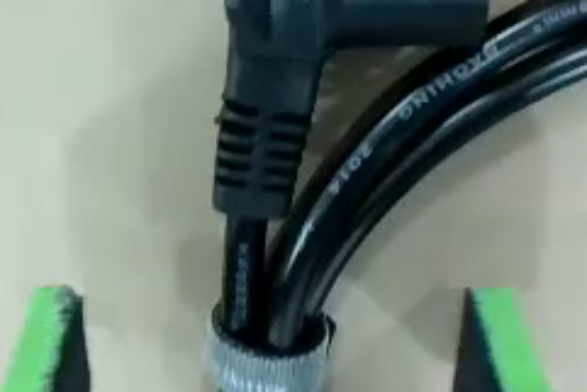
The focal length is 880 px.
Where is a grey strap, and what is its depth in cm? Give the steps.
Location: (264, 361)
Endpoints: (210, 372), (326, 361)
Size in the image = √((326 − 210)² + (372 − 361)²) = 117 px
True size ≈ 1.9 cm
Distance = focal length × true size / size in the image = 880 × 1.9 / 117 = 14.3 cm
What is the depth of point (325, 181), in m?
0.135
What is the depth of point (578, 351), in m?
0.153
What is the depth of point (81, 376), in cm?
12.9
